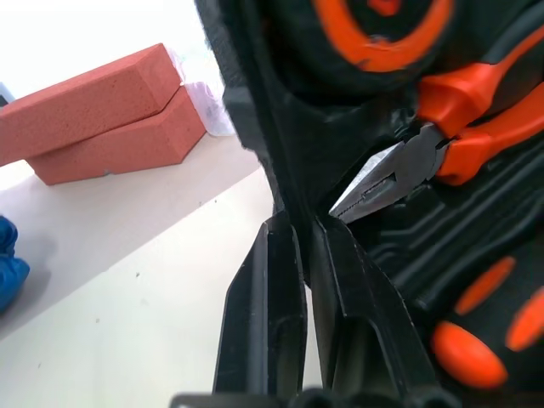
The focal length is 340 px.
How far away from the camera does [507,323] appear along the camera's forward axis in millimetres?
98

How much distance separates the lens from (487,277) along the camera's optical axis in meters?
0.114

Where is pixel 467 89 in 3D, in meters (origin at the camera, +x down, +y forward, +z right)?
(-0.036, 0.101, 0.061)

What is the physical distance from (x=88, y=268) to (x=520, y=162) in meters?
0.271

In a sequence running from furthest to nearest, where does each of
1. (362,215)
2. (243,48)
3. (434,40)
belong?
(362,215), (434,40), (243,48)

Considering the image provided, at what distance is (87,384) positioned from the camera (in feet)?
0.527

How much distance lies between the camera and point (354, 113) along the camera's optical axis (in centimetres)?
9.3

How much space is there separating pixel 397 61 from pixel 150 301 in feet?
0.566

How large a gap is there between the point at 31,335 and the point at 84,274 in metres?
0.050

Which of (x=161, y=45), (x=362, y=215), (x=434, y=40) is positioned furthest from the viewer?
(x=161, y=45)

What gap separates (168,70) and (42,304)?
0.245 m

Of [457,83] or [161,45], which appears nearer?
[457,83]

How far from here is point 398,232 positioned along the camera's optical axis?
128 mm

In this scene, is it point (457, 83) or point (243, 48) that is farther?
point (457, 83)

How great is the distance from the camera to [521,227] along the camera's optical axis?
0.405 ft

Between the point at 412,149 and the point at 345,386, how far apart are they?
78mm

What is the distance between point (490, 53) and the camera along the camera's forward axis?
0.337 ft

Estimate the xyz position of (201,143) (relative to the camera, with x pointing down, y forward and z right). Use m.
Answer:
(-0.071, 0.380, -0.078)

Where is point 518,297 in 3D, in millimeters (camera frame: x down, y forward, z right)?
(29, 102, 77)

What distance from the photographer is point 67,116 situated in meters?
0.346

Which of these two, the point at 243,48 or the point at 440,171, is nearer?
the point at 243,48

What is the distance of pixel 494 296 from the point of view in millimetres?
106
